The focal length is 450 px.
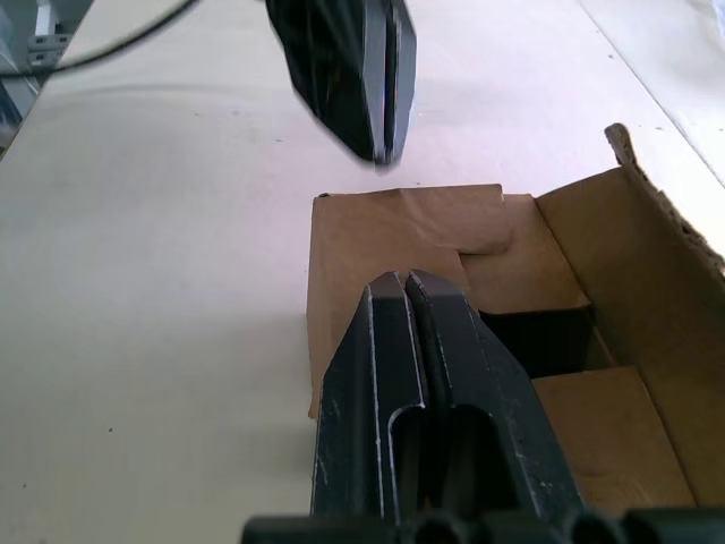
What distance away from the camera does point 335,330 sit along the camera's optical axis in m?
0.099

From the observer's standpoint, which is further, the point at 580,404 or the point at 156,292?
the point at 156,292

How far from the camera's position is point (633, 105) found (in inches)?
11.14

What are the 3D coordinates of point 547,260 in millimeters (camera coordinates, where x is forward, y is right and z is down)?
(118, 49, -3)

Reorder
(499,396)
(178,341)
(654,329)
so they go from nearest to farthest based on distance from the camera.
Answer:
(499,396)
(654,329)
(178,341)

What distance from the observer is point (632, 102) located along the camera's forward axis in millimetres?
285

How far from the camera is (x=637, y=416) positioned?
0.296ft

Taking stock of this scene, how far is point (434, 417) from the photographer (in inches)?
2.40

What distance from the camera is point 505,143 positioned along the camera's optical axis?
0.240m

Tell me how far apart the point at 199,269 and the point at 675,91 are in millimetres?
328

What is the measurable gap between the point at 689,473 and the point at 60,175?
0.778 ft

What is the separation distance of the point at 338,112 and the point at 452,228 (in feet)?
0.137

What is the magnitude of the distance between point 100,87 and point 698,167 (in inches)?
13.00

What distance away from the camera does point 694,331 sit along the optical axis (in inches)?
3.31

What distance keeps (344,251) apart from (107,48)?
213 mm

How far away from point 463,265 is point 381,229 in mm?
24

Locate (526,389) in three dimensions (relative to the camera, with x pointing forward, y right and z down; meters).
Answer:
(0.062, 0.023, 0.017)

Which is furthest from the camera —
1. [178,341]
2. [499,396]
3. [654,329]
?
[178,341]

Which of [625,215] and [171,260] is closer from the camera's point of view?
[625,215]

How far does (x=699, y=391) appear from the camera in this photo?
0.274 ft

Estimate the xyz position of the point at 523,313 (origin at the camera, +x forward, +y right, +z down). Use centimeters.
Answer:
(10.7, 3.9, 1.0)

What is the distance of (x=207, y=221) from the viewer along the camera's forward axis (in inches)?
7.24

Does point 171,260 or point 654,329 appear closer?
point 654,329
